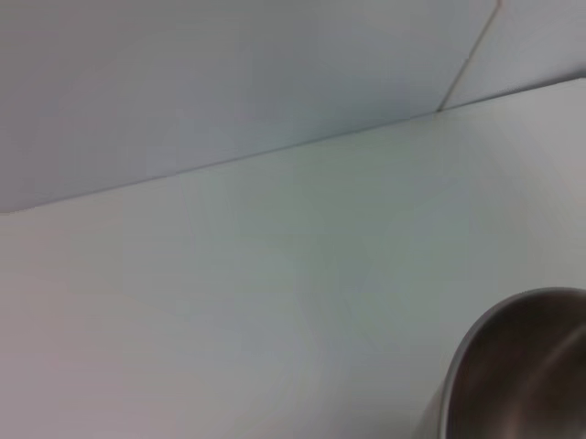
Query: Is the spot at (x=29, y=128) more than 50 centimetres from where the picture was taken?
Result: no
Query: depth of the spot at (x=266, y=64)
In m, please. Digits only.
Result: 0.356
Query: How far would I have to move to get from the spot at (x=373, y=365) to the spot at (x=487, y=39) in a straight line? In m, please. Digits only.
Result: 0.308
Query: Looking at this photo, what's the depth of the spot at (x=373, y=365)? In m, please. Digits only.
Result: 0.325
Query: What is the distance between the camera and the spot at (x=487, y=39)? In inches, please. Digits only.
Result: 18.8
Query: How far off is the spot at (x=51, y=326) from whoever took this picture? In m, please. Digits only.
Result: 0.295
